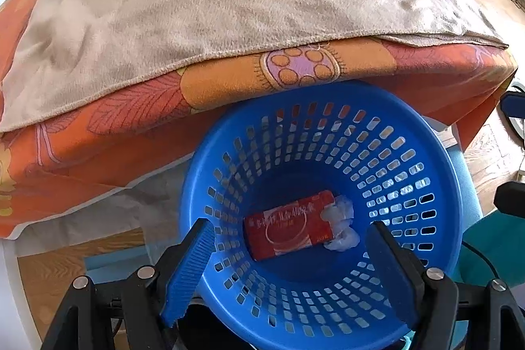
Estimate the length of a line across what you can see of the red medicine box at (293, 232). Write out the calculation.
Actual size ~ 7.4 cm
Endpoints: (285, 204), (299, 249)
Apparent size = sqrt((299 - 285)**2 + (249 - 204)**2) = 47 px
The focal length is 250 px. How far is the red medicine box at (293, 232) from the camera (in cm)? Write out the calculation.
Depth = focal length * actual size / apparent size = 250 * 7.4 / 47 = 39.4 cm
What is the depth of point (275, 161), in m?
0.361
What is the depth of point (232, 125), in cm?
20.1
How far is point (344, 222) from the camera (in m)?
0.383
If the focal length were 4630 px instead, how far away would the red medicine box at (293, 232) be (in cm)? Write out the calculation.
Depth = focal length * actual size / apparent size = 4630 * 7.4 / 47 = 729.0 cm
